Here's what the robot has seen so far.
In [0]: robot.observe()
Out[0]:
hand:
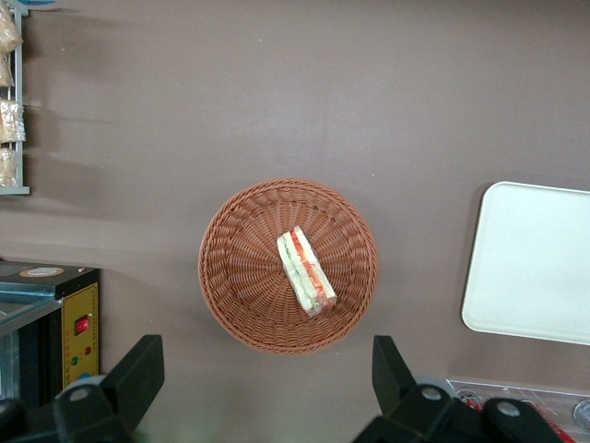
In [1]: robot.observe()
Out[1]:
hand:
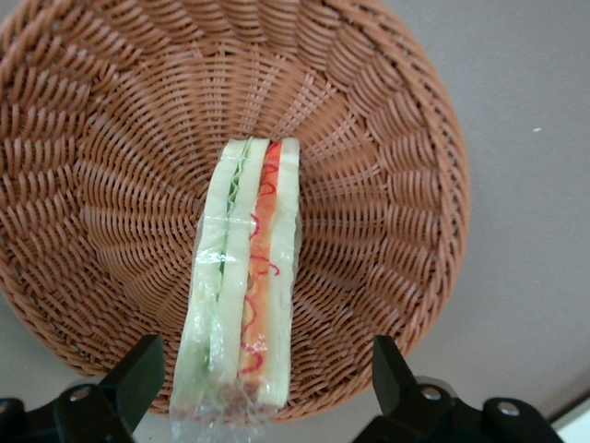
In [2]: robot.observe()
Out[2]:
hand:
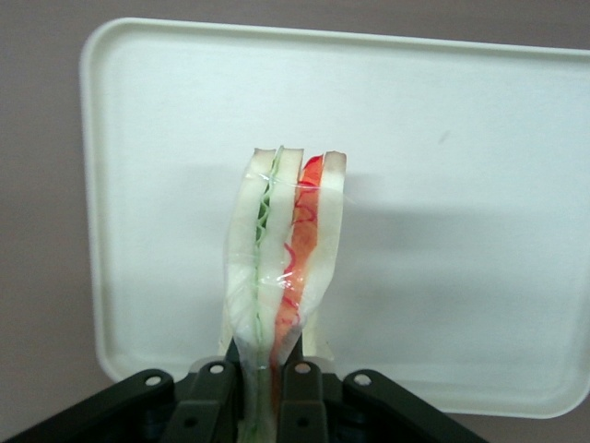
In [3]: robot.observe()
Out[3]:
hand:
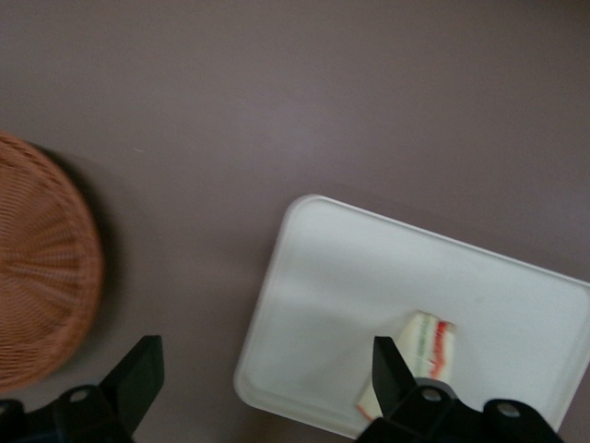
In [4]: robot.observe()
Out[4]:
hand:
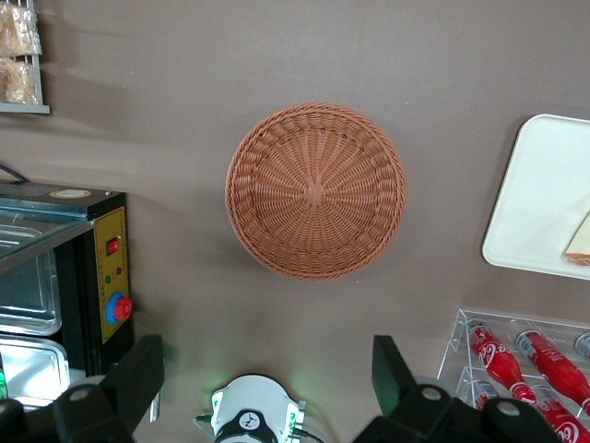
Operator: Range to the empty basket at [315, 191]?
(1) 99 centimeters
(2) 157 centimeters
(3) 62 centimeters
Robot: 3
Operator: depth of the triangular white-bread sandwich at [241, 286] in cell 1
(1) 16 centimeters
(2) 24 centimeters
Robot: 1
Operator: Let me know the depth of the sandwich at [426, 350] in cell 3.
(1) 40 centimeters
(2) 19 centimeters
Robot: 1
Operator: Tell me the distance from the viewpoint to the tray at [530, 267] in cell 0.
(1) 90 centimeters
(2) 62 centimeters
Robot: 2
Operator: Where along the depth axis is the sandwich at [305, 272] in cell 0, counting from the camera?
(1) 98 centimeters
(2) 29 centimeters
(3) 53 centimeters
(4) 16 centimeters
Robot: 3
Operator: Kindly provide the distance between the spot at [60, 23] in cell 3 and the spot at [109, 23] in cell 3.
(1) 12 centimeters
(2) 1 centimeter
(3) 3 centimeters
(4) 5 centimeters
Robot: 4
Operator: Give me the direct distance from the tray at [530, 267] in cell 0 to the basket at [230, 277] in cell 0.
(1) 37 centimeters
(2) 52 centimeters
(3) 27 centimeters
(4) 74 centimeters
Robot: 2
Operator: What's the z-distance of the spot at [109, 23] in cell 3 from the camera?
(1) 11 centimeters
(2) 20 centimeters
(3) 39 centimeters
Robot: 3
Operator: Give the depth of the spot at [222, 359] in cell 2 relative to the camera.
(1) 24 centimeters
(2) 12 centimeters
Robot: 2
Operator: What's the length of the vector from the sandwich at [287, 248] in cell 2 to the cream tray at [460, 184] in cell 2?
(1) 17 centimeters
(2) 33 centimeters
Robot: 1
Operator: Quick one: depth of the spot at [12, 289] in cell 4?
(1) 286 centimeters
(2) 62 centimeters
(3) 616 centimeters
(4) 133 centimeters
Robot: 2
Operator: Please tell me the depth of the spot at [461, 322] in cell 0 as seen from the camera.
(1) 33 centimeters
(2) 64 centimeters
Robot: 2
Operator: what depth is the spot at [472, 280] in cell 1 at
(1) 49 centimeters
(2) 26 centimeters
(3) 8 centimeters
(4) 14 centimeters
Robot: 2
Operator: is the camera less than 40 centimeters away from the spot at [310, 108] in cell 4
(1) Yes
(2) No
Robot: 2
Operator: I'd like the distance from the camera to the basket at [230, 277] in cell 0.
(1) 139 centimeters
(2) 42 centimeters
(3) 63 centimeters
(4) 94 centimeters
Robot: 3
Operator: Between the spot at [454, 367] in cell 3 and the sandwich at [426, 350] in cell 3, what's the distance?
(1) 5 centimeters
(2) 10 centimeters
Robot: 1
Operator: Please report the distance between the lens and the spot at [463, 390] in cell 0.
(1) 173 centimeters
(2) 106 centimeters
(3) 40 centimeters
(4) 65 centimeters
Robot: 4
